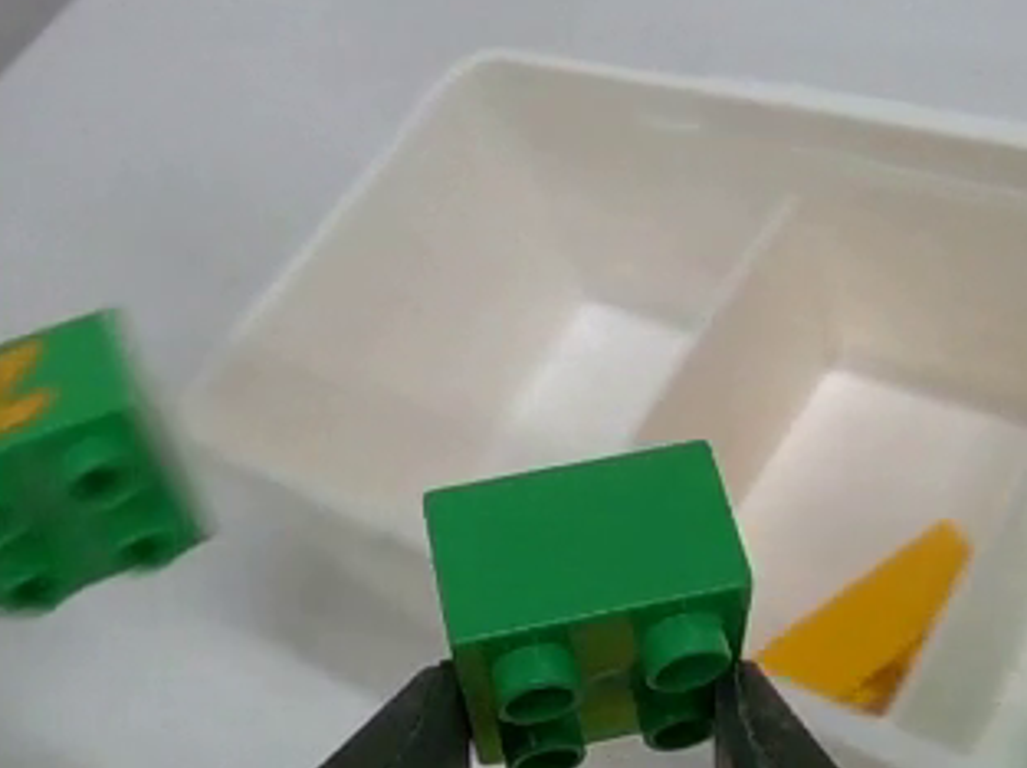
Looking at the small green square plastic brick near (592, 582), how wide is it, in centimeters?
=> I'd estimate 3.0 centimeters.
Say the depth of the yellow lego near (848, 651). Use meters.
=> That's 0.289 meters.
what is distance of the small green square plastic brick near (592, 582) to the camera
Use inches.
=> The camera is 5.1 inches from the small green square plastic brick near (592, 582).
